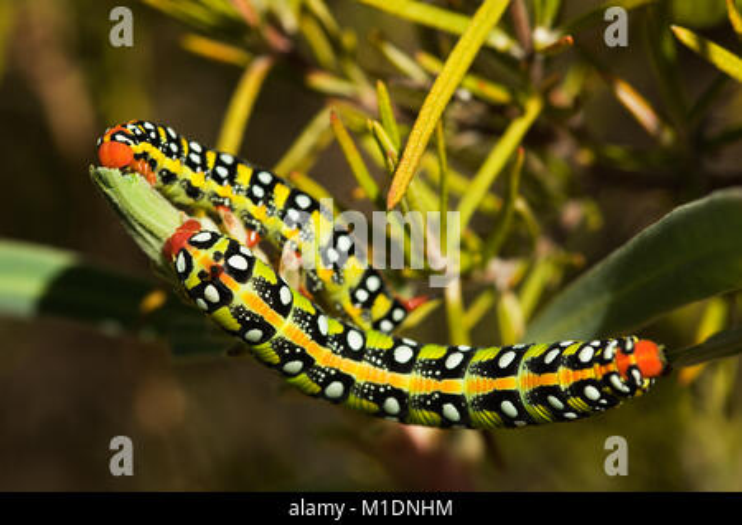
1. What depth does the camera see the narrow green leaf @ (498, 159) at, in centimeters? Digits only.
17.0
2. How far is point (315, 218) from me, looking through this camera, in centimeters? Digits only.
17.7
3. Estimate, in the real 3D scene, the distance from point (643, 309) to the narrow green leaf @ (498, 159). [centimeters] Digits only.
3.0
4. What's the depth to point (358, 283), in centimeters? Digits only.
17.9
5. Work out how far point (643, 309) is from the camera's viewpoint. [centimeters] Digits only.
16.7
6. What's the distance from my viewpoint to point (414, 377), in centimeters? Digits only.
17.3
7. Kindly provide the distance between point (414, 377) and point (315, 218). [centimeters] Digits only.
2.8
